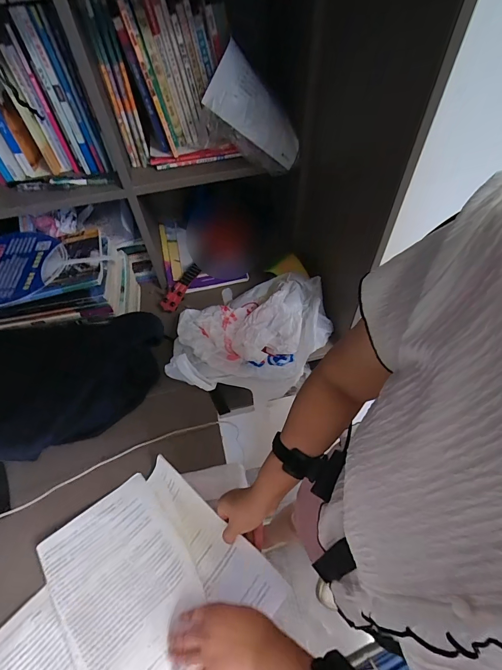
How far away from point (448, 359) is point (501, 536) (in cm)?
10.1

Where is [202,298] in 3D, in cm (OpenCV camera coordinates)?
(-13.2, -10.0, 92.2)

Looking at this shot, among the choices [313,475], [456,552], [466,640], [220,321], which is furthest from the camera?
[220,321]

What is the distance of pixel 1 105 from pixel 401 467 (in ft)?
2.779

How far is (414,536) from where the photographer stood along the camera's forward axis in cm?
23.8

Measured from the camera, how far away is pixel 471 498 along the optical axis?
203 millimetres

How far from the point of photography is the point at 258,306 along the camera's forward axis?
0.800 meters

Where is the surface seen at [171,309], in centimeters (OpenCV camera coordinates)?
(-20.1, -6.5, 86.2)

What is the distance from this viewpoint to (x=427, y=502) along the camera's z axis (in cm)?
23.1

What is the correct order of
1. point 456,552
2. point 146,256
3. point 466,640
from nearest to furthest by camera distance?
point 466,640
point 456,552
point 146,256

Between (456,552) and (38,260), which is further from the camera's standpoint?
(38,260)

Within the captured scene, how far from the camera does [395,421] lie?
0.856ft

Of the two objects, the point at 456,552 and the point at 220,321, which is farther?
the point at 220,321

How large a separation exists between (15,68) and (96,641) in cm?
92.0

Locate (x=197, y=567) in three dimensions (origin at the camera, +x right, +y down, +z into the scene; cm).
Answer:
(-8.7, 37.7, 55.1)

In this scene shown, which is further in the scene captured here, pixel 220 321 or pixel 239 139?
pixel 220 321

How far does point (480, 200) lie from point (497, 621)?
0.791 ft

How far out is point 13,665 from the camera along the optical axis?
489 millimetres

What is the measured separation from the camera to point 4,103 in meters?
0.617

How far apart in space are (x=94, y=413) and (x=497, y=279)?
63.2 centimetres

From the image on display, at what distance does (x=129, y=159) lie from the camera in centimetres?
71.9

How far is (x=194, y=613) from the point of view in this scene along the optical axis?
479mm

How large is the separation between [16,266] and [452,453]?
818mm
